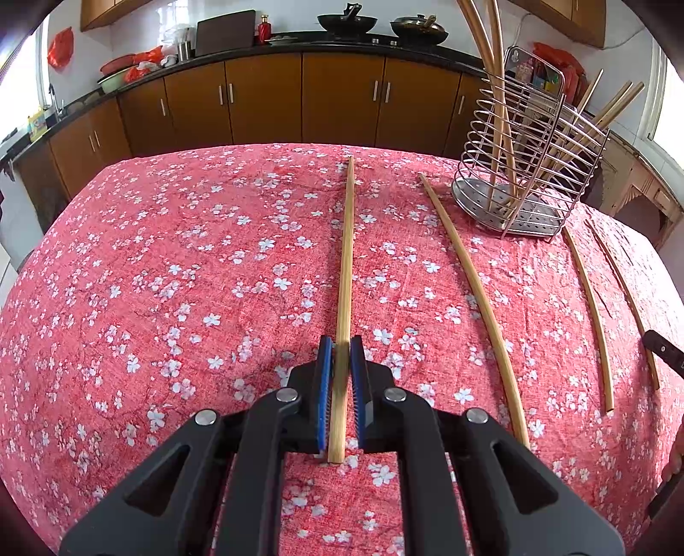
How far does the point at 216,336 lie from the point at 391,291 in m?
0.103

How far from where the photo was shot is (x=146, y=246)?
168 mm

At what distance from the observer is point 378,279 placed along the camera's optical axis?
16.1 cm

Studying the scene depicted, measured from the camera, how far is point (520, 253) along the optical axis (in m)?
0.189

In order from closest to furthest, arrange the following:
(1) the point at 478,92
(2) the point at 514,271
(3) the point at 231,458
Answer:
(3) the point at 231,458, (2) the point at 514,271, (1) the point at 478,92

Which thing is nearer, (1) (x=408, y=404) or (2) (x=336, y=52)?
(1) (x=408, y=404)

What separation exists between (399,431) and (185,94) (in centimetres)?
156.0

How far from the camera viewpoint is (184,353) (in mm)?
120

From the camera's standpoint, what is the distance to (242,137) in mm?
1184

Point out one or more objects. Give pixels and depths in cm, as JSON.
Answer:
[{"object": "red floral cloth", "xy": [171, 278], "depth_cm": 15.0}, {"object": "chopstick", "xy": [345, 265], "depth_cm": 16.1}]

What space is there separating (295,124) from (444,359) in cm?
133.4

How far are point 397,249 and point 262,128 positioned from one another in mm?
1303

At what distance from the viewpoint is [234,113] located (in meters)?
1.070

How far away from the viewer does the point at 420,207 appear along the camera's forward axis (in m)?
0.216

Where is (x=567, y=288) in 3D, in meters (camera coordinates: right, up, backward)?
(0.199, -0.010, -0.168)

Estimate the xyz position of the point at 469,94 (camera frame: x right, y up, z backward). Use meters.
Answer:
(0.635, 0.909, -0.959)

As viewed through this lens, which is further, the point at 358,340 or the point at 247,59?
the point at 247,59

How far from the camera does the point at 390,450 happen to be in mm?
67
